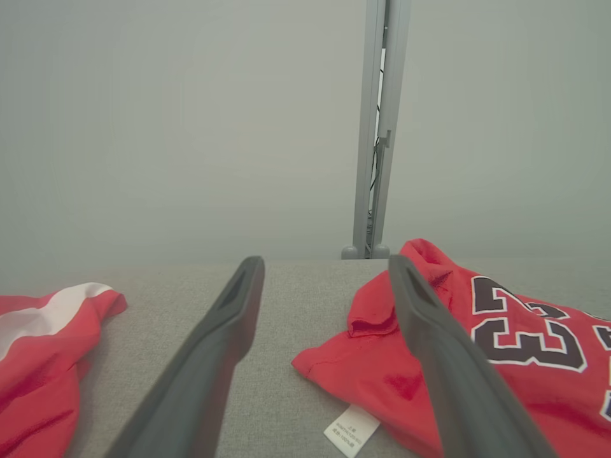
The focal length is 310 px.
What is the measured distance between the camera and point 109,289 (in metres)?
0.341

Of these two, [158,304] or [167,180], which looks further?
[167,180]

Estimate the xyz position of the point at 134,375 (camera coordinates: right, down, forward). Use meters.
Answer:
(-0.141, 0.121, 0.261)

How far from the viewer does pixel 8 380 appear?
0.211 m

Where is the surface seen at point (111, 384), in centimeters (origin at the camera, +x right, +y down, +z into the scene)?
(-15.6, 12.6, 25.4)

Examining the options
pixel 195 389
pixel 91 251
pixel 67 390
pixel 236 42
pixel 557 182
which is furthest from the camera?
pixel 91 251

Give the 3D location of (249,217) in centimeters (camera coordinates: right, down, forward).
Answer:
(-12.0, -2.5, 70.0)

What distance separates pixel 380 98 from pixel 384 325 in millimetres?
477

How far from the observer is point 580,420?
17.4 cm

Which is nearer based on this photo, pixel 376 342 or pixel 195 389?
pixel 195 389

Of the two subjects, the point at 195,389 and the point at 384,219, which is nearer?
the point at 195,389

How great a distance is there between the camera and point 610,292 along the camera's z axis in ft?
1.118

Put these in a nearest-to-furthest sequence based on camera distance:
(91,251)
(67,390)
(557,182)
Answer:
(67,390)
(557,182)
(91,251)

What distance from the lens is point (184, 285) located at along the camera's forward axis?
0.392m

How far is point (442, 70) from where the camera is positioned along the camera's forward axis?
1.874 feet

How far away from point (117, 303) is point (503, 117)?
715mm

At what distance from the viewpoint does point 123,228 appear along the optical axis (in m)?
0.718

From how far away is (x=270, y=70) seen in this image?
57.6 cm

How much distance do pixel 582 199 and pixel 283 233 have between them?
69.0 centimetres

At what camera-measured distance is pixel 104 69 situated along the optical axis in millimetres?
581

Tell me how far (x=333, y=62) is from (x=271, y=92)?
12.5cm

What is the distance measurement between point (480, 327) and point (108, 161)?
710 mm

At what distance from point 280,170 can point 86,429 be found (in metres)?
0.518
